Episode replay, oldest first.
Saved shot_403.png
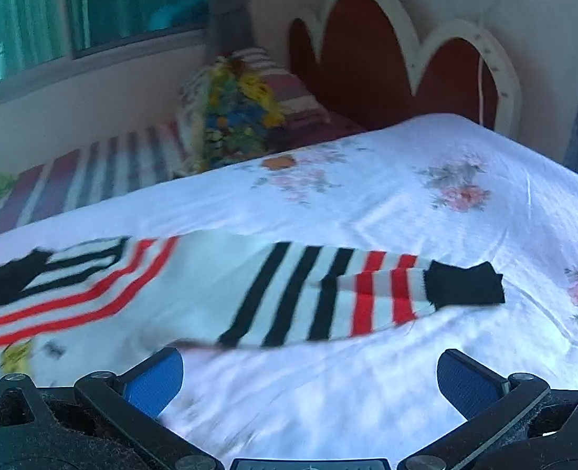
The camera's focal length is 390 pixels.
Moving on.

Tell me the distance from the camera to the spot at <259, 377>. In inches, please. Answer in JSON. {"result_in": 11.9}
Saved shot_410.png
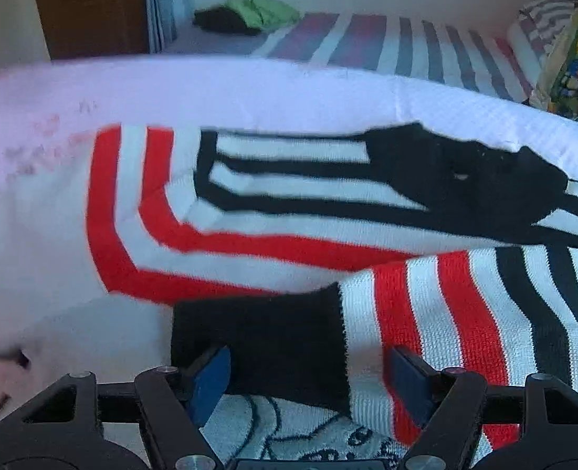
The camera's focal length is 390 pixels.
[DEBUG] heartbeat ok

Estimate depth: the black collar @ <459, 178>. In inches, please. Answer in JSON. {"result_in": 9.2}
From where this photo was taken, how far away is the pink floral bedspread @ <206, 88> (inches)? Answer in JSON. {"result_in": 14.1}
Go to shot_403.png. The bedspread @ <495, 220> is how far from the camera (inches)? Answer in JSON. {"result_in": 16.8}
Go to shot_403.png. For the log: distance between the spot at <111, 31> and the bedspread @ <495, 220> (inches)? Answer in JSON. {"result_in": 77.9}
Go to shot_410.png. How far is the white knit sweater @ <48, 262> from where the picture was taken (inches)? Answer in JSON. {"result_in": 8.2}
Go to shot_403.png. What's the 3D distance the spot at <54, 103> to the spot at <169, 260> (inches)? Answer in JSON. {"result_in": 66.7}
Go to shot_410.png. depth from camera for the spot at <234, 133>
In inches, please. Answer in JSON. {"result_in": 10.7}
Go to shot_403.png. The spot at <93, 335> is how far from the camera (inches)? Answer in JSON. {"result_in": 13.6}
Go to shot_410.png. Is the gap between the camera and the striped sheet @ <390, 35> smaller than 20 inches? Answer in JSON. {"result": false}
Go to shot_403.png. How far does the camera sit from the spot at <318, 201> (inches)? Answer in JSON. {"result_in": 20.9}
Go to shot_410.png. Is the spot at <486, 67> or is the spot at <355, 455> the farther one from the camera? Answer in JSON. {"result": "spot at <486, 67>"}
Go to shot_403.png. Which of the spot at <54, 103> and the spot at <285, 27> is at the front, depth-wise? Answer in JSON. {"result": "spot at <54, 103>"}
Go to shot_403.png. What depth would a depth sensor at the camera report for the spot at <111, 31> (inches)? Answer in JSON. {"result_in": 65.2}
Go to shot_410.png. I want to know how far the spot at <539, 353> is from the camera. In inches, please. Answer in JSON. {"result_in": 5.3}
